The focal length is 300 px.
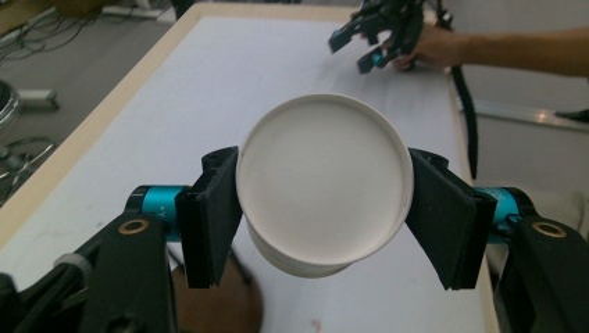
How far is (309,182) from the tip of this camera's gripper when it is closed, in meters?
0.018

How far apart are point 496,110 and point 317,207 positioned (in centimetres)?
147.7

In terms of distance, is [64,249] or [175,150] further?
[175,150]

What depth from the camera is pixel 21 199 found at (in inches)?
15.64

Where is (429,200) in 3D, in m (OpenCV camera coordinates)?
(0.040, 0.010, 0.089)

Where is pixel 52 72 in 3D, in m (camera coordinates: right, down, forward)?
(-1.323, -0.512, 1.630)

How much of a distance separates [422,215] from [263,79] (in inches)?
17.99

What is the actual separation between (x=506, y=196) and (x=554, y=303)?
36 mm

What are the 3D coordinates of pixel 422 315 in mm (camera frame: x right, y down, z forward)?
(116, 135, 271)

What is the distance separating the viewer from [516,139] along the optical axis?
1205 millimetres

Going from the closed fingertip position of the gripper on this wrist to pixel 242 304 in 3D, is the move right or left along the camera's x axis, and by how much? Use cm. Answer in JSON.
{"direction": "left", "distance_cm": 5.7}

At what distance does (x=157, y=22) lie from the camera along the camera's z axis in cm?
194.8

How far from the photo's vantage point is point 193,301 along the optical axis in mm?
278

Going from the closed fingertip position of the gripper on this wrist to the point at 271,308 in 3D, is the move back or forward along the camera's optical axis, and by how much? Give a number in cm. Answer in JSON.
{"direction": "forward", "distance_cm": 16.7}

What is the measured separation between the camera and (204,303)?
27.6 centimetres

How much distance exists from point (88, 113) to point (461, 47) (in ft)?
5.047

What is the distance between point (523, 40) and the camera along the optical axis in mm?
418

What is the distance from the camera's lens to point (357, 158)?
99 millimetres

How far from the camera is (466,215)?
7.3cm

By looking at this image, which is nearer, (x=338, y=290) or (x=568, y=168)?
(x=338, y=290)

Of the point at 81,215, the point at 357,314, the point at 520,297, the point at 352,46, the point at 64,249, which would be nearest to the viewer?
the point at 520,297

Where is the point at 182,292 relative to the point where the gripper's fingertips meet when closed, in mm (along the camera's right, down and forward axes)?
(-115, 111, 170)

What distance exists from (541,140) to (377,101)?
44.53 inches

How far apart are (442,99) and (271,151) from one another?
442mm

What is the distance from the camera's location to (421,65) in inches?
20.35

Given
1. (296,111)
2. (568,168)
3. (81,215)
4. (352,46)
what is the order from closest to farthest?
(296,111), (81,215), (352,46), (568,168)

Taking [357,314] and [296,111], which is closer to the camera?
[296,111]
